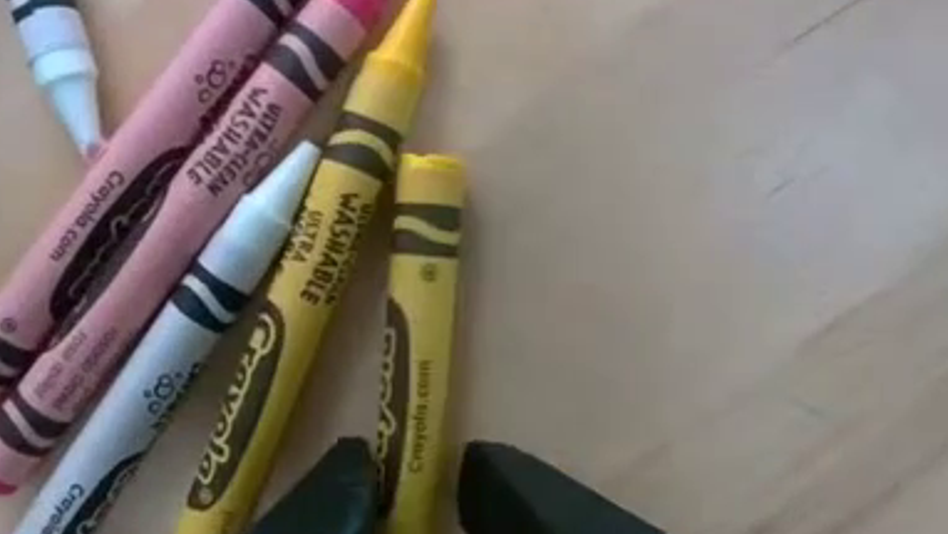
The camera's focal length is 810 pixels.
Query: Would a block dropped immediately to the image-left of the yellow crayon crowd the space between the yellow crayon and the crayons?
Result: yes
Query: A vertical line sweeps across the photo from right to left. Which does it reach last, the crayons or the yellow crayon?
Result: the crayons
